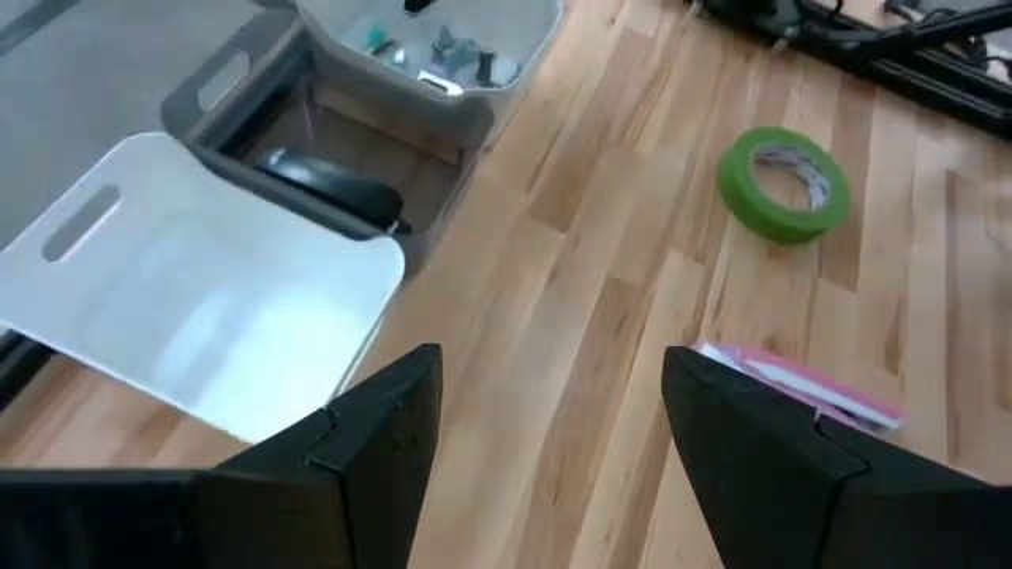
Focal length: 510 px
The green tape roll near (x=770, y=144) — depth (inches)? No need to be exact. It's roughly 20 in from the lens.
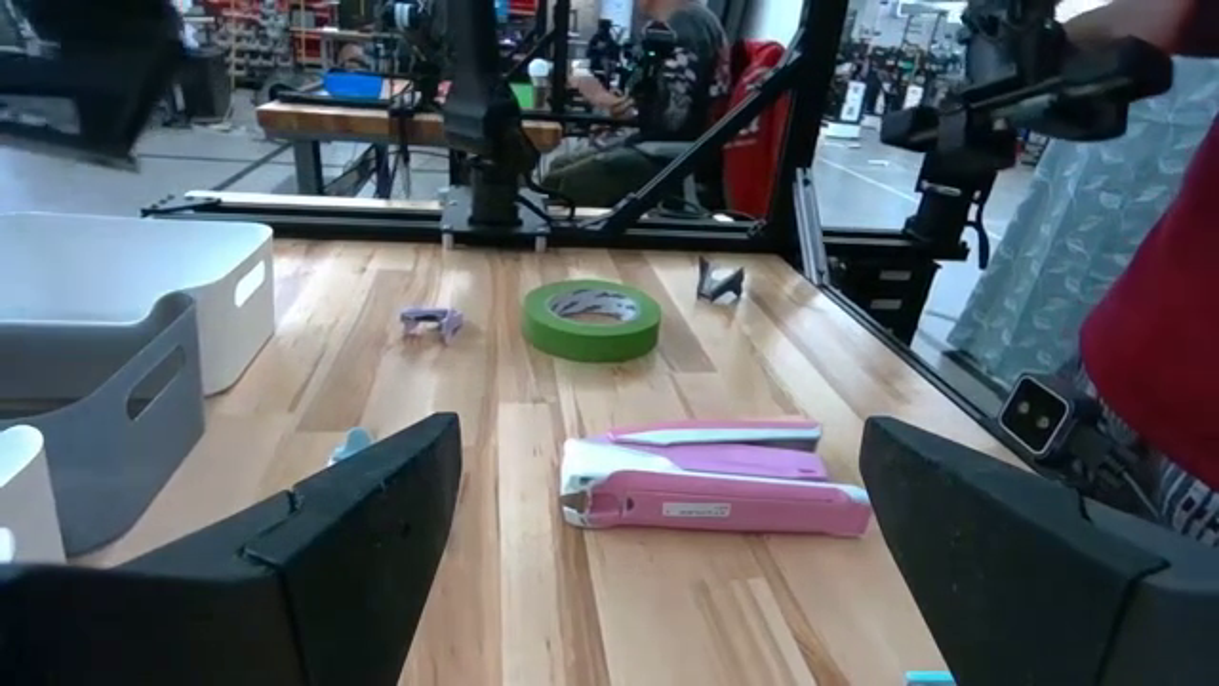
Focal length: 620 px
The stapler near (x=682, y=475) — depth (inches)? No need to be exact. It's roughly 13 in from the lens.
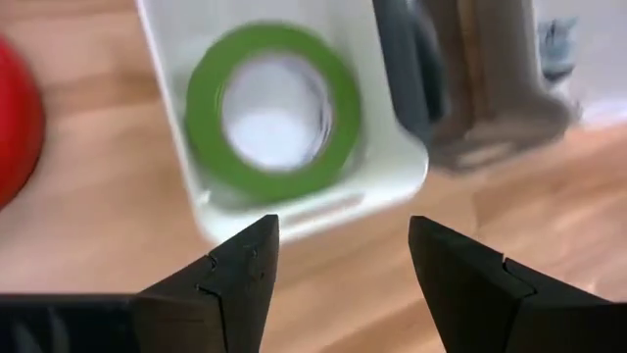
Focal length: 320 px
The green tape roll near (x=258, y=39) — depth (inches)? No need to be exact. It's roughly 8 in from the lens.
